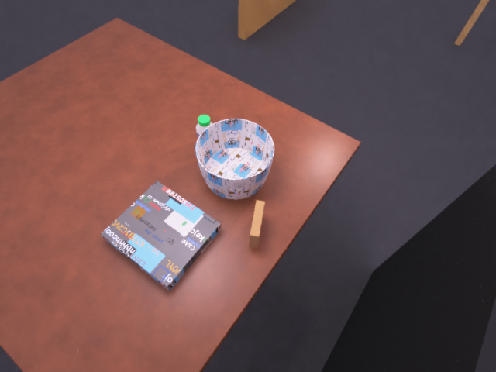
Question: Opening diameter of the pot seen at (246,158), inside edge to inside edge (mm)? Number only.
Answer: 181

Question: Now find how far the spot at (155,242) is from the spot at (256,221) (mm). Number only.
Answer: 224

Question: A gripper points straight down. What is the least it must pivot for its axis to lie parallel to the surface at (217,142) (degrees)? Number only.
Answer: 8

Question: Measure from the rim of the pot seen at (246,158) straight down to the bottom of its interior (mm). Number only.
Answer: 98

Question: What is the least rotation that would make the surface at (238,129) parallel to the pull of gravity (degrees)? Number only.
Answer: 4

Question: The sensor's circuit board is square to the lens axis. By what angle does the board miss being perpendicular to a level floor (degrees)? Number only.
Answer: 57

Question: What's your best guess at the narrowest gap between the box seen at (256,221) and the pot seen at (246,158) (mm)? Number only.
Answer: 39

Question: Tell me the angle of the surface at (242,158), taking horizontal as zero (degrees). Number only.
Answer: 0

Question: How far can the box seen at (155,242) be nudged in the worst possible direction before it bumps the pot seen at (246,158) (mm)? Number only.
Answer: 62

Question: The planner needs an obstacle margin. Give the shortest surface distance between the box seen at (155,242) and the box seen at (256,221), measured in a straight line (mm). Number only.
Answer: 71

